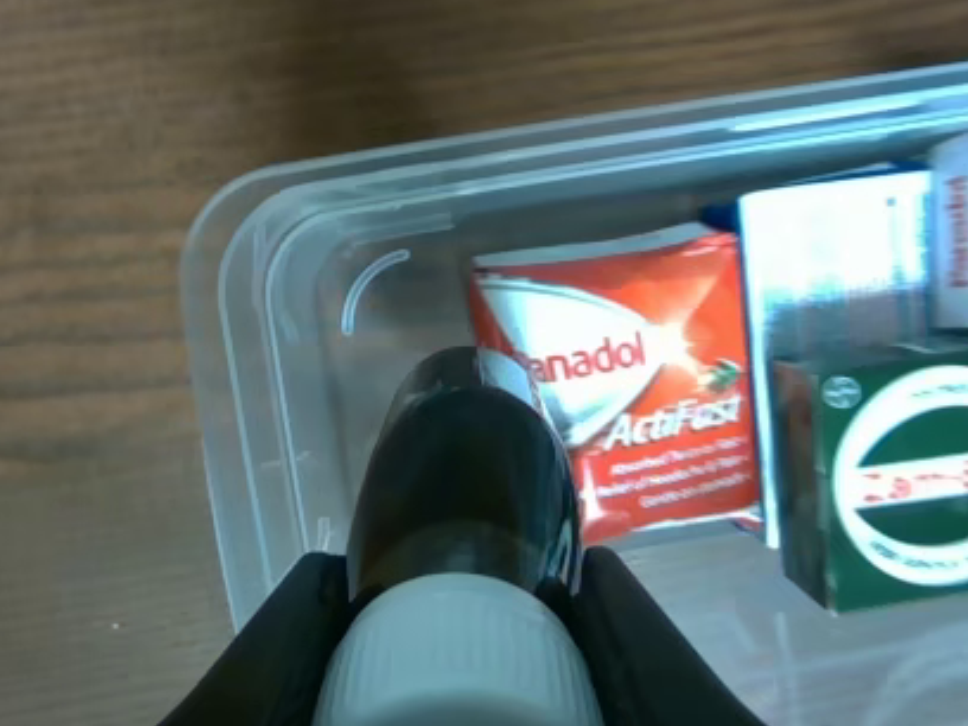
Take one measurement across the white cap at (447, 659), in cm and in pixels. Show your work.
Real size ≈ 2.4 cm
Edges: (333, 659), (582, 659)
Apparent size = 582 - 333 = 249 px
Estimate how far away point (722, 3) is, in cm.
23.6
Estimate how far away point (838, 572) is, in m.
0.191
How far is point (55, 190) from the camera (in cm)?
23.1
